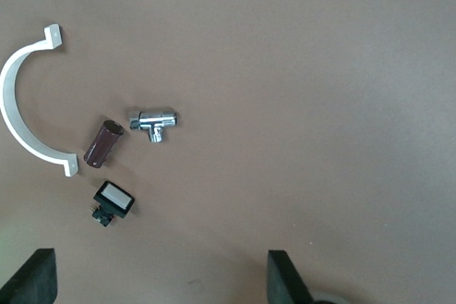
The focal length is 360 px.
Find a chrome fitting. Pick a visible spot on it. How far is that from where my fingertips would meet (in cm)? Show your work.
Where the fingertips would meet: pixel (161, 269), depth ≈ 16.4 cm
Chrome fitting: pixel (153, 123), depth ≈ 44.3 cm
Ahead = object depth − fingertip depth = 44.3 − 16.4 = 27.9 cm
Right of the fingertips ≈ -2.7 cm
Down from the fingertips ≈ -7.6 cm
Straight-line distance = √(ahead² + right² + down²) = √(27.9² + (-2.7)² + (-7.6)²) = 29.0 cm
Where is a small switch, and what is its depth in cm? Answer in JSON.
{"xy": [113, 202], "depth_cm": 48.4}
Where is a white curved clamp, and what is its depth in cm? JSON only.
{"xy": [8, 100], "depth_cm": 47.9}
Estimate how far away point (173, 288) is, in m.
0.556
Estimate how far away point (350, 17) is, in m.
0.381
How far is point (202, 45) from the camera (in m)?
0.419
